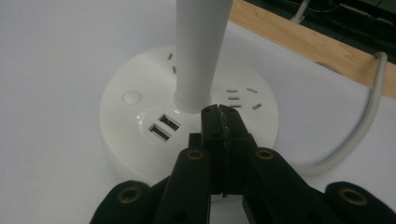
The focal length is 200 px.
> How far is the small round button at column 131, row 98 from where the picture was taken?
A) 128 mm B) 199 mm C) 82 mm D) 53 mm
A)
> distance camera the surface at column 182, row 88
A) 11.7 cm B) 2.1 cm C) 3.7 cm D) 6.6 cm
A)
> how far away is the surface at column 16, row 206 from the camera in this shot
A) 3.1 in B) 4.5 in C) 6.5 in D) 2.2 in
B)
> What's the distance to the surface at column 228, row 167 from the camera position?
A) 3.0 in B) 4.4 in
A)
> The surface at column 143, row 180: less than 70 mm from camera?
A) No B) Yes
A)
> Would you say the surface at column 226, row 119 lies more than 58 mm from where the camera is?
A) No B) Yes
B)
